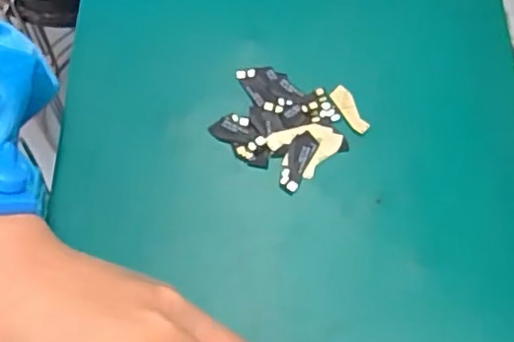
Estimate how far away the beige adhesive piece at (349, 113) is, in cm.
39.1
